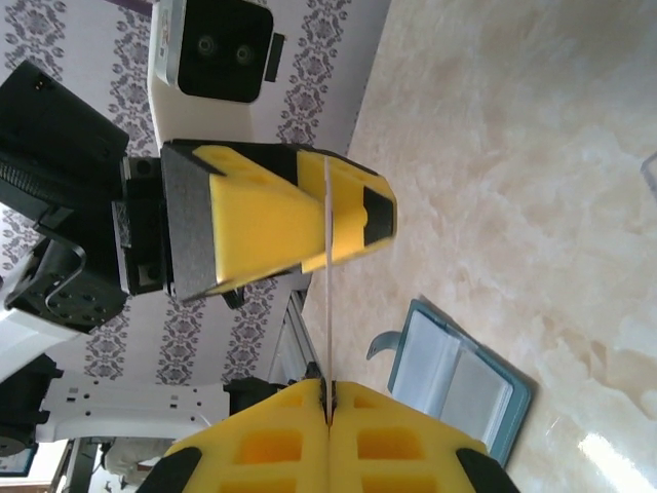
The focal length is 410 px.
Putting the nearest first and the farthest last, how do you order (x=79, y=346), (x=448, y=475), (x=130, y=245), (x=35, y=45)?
(x=448, y=475), (x=130, y=245), (x=35, y=45), (x=79, y=346)

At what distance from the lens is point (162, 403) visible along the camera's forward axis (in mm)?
470

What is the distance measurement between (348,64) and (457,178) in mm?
421

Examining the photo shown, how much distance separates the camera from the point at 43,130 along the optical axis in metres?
0.196

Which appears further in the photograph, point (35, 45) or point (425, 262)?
point (35, 45)

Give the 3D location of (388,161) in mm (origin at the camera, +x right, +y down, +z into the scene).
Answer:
(77, -114, 518)

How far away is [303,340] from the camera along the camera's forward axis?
725 mm

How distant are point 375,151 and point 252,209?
0.459m

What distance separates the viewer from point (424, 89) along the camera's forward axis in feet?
1.508

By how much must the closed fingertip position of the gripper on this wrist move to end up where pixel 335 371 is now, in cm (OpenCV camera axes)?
(0.9, 13.6, 48.1)

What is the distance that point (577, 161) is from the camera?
0.261 m

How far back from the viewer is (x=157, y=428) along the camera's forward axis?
0.463 metres

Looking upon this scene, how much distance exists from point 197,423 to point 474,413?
0.331m

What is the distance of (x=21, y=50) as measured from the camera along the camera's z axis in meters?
0.573

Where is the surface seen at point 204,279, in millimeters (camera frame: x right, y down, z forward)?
(-43, 10, 140)

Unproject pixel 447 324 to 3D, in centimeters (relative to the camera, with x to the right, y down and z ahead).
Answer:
(10.4, 6.4, 35.4)

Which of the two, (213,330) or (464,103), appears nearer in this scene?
(464,103)

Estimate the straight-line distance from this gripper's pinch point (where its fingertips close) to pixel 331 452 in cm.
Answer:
3.2

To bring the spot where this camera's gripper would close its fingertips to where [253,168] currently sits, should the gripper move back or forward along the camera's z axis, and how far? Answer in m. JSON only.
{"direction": "forward", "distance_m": 0.052}

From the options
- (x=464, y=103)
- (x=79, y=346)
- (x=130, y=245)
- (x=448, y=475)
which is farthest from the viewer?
(x=79, y=346)

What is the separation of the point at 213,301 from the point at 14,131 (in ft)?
2.100

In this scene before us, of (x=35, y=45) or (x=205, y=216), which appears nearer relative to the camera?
(x=205, y=216)

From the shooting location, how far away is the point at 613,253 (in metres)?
0.230

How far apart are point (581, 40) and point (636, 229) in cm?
14.1

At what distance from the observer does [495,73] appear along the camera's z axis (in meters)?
0.350

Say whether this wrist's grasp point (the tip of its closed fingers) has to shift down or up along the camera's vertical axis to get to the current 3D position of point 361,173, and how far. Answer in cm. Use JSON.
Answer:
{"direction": "up", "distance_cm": 6.9}

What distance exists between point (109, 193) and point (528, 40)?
325 mm
